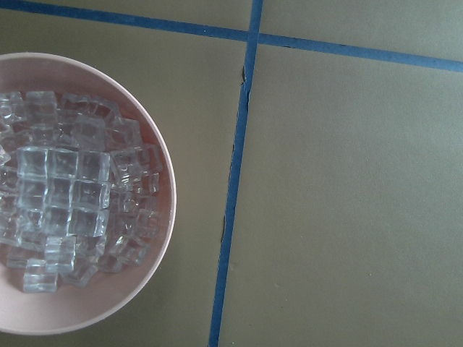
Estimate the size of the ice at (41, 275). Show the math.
Actual size ~ 2.7 cm
Edges: (24, 275), (57, 275)
Size in the image = 57 - 24 = 33 px
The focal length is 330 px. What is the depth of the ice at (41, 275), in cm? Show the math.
Distance from the camera = focal length * actual size / size in the image = 330 * 2.7 / 33 = 27.0 cm
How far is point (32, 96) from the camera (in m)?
0.28
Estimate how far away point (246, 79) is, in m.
0.33
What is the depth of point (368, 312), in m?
0.35
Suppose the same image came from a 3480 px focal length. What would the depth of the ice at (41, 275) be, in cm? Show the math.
Distance from the camera = focal length * actual size / size in the image = 3480 * 2.7 / 33 = 284.7 cm
